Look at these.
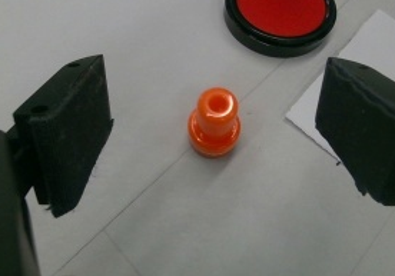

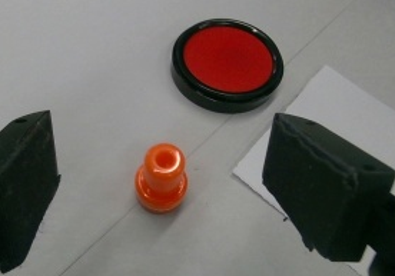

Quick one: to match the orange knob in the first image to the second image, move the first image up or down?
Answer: Down.
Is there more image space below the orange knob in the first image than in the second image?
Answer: Yes.
